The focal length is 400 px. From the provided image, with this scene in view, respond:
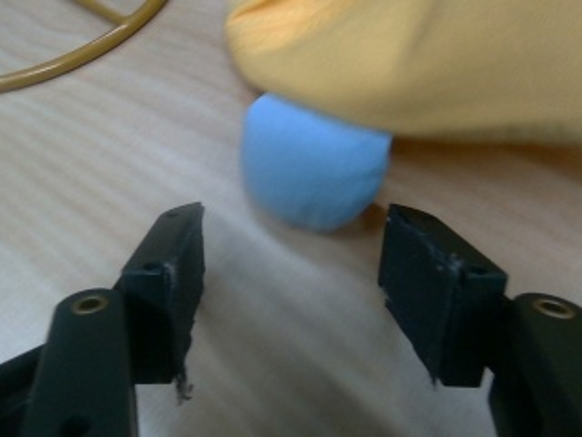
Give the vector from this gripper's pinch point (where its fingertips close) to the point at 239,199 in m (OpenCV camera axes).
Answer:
(-0.014, -0.012, 0.010)

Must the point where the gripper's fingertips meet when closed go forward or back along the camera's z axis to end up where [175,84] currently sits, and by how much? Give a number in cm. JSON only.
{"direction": "forward", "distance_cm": 2.9}

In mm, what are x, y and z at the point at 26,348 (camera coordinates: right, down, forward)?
(-71, 35, 99)

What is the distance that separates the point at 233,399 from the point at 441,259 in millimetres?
61

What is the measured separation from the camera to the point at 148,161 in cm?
12.7

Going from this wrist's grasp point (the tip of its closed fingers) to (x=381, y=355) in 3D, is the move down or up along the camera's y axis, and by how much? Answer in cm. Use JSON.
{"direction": "down", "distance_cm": 2.9}

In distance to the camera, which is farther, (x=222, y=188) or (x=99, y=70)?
(x=99, y=70)

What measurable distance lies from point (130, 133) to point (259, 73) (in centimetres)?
4.9

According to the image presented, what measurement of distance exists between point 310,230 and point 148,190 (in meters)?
0.05

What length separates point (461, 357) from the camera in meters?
0.07

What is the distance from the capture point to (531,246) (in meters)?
0.12

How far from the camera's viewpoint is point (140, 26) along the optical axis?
0.505 ft

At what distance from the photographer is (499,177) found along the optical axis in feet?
0.43

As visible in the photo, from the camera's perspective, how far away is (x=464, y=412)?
3.93 inches

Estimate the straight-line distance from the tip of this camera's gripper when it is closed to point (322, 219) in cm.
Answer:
1.3

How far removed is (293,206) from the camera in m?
0.11

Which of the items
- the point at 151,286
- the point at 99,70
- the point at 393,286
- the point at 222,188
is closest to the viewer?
the point at 151,286

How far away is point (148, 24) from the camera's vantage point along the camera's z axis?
0.16 meters

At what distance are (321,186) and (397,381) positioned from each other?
0.05 metres

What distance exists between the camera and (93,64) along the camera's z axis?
0.476 feet

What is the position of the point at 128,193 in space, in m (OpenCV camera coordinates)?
(-0.052, -0.008, 0.121)

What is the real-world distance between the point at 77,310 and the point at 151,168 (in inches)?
2.89

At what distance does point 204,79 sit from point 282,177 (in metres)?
0.06

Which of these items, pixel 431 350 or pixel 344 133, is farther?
pixel 344 133

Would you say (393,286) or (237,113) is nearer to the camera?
(393,286)

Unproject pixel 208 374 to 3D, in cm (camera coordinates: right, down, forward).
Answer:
(-2.1, 4.0, 10.0)

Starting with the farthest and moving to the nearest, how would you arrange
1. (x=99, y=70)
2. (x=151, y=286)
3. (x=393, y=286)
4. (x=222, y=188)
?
1. (x=99, y=70)
2. (x=222, y=188)
3. (x=393, y=286)
4. (x=151, y=286)
